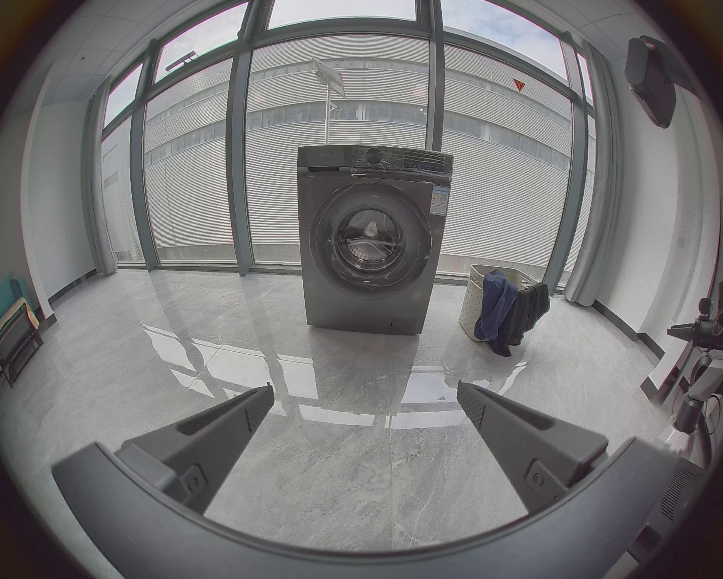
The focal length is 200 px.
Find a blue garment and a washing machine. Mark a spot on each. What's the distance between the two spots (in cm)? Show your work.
Blue garment: pixel (501, 294), depth: about 74.9 cm
Washing machine: pixel (372, 206), depth: about 69.0 cm
Gap across the image: about 65.8 cm
Depth gap = 74.9 - 69.0 = 5.9 cm
Distance = sqrt(gap across the image^2 + depth gap^2) = sqrt(65.8^2 + 5.9^2) = 66.1 cm
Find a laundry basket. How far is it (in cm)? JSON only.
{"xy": [470, 312], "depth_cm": 96.1}
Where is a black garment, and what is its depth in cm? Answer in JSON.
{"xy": [533, 300], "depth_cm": 77.8}
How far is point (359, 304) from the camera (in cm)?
90.7
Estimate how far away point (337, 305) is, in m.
0.919
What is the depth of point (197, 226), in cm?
151.2
